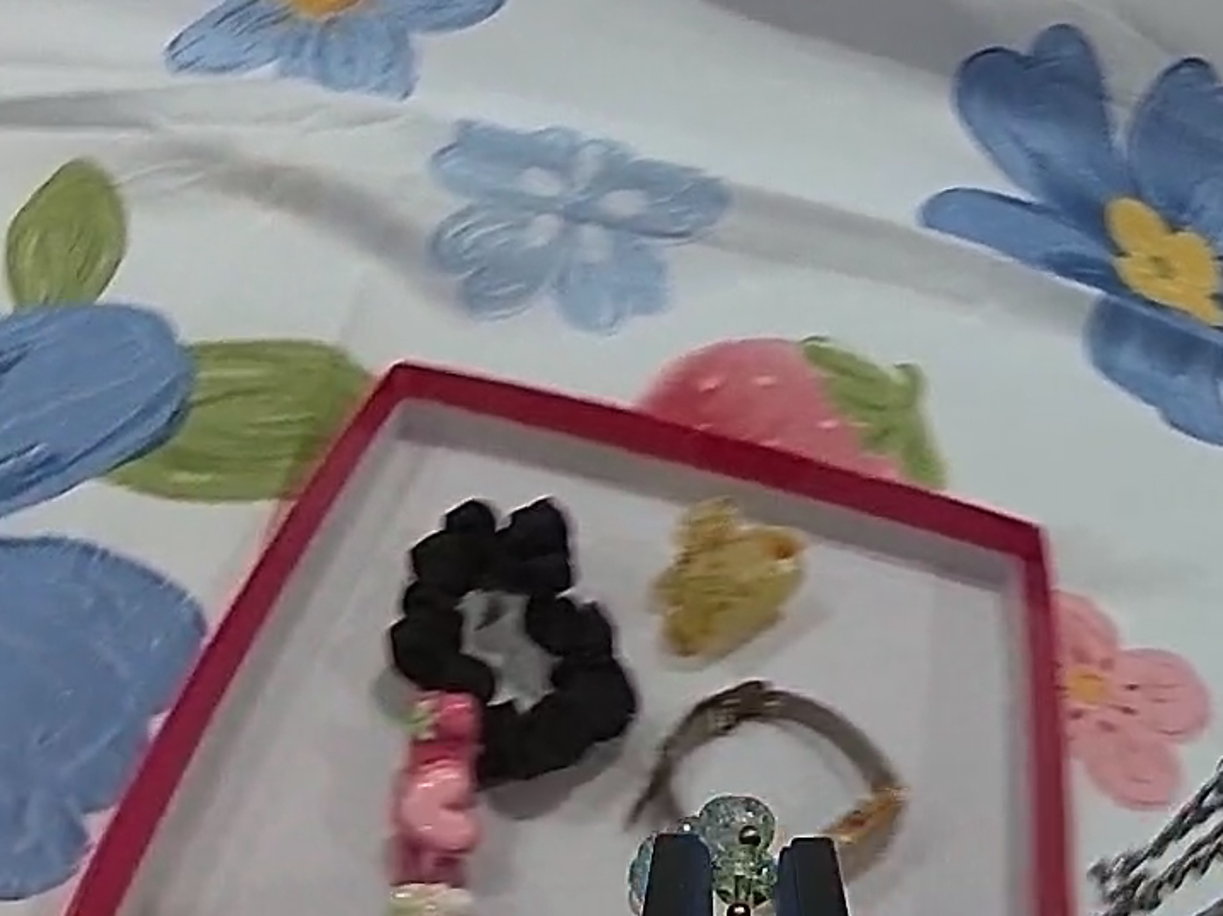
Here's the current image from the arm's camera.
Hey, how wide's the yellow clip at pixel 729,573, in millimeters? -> 37 mm
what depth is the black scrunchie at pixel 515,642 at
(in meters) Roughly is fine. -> 0.27 m
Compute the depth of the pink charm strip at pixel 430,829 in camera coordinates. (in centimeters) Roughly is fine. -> 22 cm
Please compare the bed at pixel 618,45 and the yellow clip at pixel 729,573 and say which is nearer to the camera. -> The yellow clip
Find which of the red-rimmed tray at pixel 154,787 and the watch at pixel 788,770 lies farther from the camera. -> The watch
